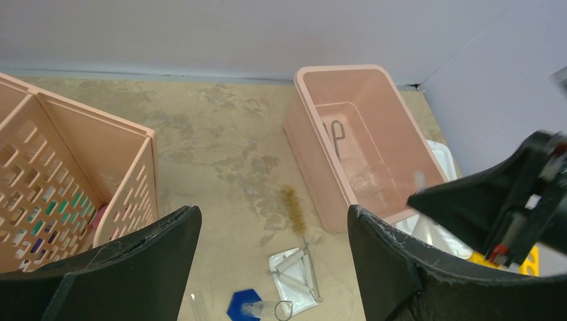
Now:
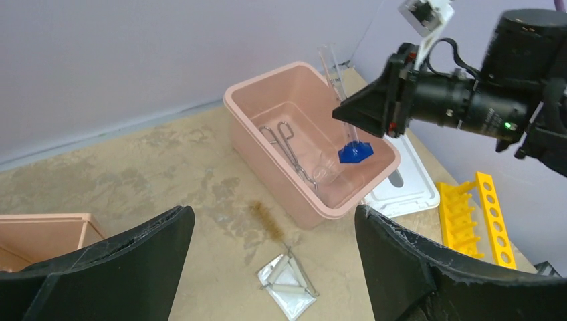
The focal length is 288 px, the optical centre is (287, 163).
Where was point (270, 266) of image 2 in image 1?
[283, 255]
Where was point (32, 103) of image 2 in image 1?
[120, 23]
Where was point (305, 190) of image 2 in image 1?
[348, 192]
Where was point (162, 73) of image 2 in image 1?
[243, 34]
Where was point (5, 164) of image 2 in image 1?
[77, 72]
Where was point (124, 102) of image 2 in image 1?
[198, 51]
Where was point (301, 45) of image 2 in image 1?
[381, 52]
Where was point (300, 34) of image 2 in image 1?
[385, 40]
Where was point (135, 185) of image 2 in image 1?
[182, 132]
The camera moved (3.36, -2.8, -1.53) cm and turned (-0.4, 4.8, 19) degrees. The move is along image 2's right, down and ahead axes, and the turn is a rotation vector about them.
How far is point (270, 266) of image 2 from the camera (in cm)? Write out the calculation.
In image 1: (283, 255)
Lens distortion: small
Corrected for the turn = (283, 255) rotated by (0.4, -4.8, -19) degrees = (289, 253)
Disparity in x = 289 - 270 = 19 px
Pixels from centre = 289 - 287 = 2 px
Depth = (focal length · move right - pixels from centre · move ahead) / disparity = (288 · 3.36 - 2 · (-1.53)) / 19 = (967.68 - (-3.06)) / 19 = 970.74 / 19 = 51.1 cm
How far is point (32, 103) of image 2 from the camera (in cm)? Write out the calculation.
In image 1: (120, 23)
Lens distortion: small
Corrected for the turn = (120, 23) rotated by (0.4, -4.8, -19) degrees = (46, 82)
Disparity in y = 82 - 103 = -21 px
Pixels from centre = 82 - 163 = -81 px
Depth = (focal length · move down - pixels from centre · move ahead) / disparity = (288 · (-2.8) - (-81) · (-1.53)) / (-21) = (-806.4 - 123.93) / (-21) = -930.33 / (-21) = 44.3 cm
